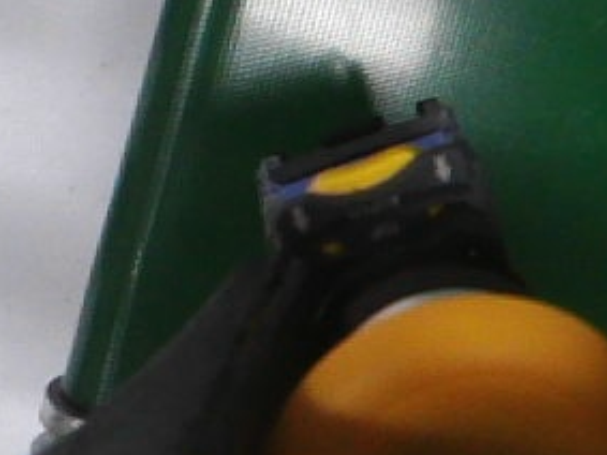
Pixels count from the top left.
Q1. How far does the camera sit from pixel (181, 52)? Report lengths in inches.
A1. 7.4 in.

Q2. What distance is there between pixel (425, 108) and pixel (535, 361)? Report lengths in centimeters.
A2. 5.0 cm.

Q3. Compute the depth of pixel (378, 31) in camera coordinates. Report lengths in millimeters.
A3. 189 mm.

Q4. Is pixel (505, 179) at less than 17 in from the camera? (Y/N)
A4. Y.

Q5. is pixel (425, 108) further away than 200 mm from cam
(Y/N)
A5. N.

